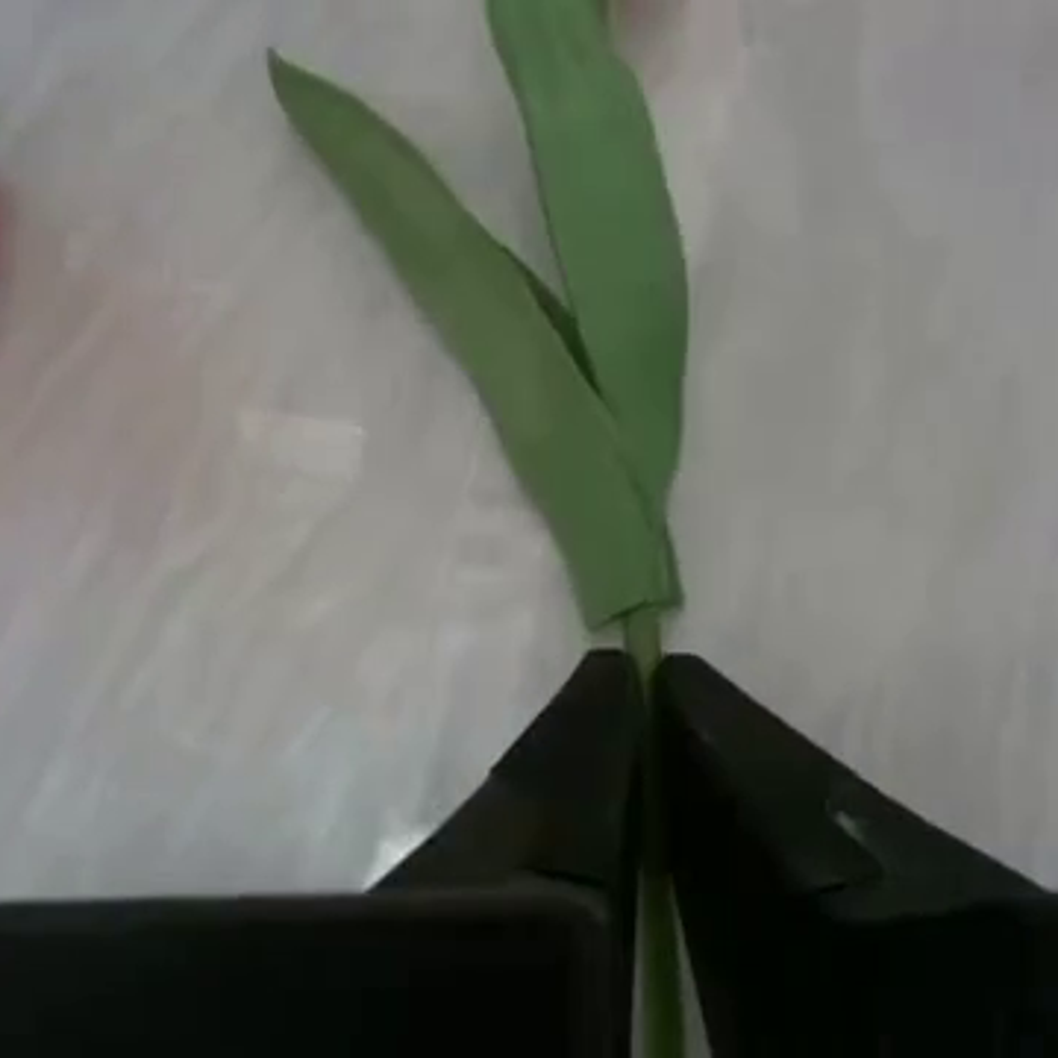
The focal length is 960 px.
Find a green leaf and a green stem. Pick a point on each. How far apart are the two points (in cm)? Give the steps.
Green leaf: pixel (468, 283), depth ≈ 12.8 cm
Green stem: pixel (656, 959), depth ≈ 9.9 cm
Difference in the image plane ≈ 8.1 cm
Depth difference = 12.8 − 9.9 = 2.9 cm
Total distance = √(difference in the image plane² + depth difference²) = √(8.1² + 2.9²) = 8.6 cm
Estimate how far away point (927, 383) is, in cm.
12.3
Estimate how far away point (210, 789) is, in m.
0.110
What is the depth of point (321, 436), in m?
0.124
